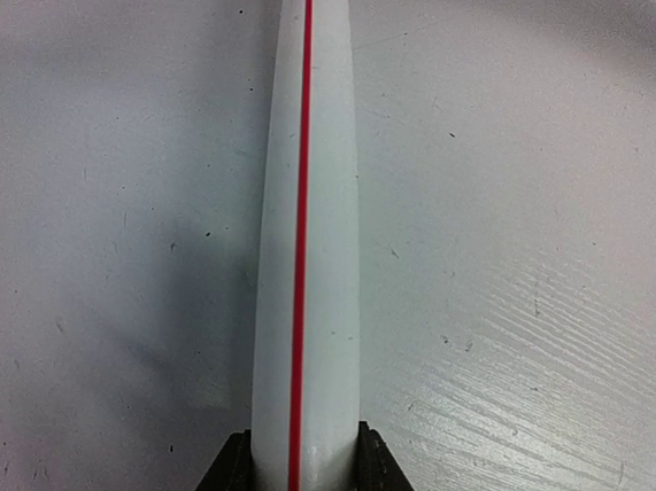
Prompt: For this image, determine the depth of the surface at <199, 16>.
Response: 169mm or so.

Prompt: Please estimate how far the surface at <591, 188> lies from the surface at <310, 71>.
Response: roughly 112mm

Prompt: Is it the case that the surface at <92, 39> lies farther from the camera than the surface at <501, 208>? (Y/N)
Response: Y

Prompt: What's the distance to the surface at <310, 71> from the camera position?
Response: The camera is 132mm from the surface at <310, 71>.

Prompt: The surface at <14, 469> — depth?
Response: Roughly 100mm from the viewpoint.

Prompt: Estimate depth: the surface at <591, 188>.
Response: I'd say 122mm.

